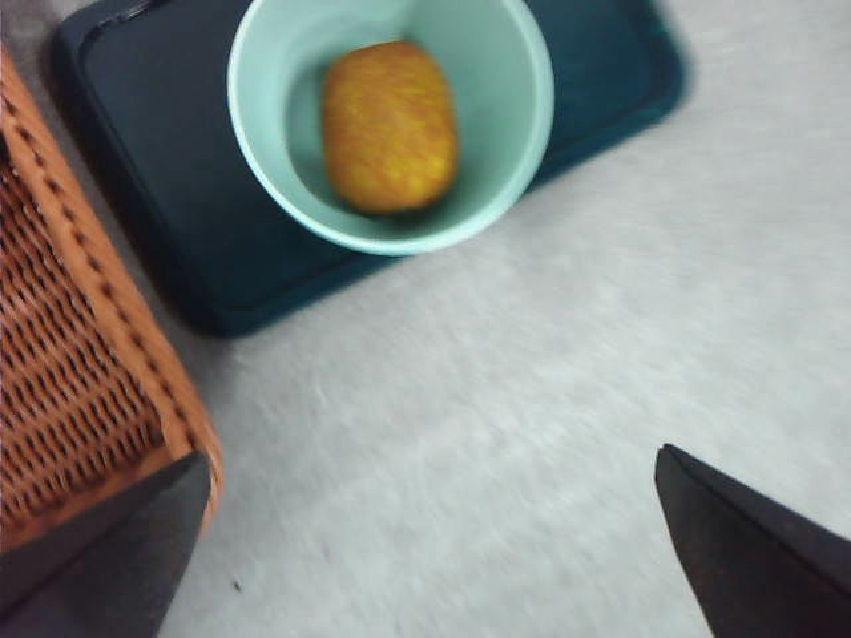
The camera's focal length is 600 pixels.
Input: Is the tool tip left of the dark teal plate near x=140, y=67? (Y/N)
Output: N
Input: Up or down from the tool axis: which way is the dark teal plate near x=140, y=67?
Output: up
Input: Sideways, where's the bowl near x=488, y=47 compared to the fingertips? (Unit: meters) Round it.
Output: right: 0.02 m
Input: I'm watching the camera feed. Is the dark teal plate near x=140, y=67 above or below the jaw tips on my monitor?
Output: above
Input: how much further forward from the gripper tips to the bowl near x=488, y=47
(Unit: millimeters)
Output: roughly 182 mm
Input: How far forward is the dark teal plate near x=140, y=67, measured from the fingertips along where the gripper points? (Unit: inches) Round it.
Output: roughly 8 in
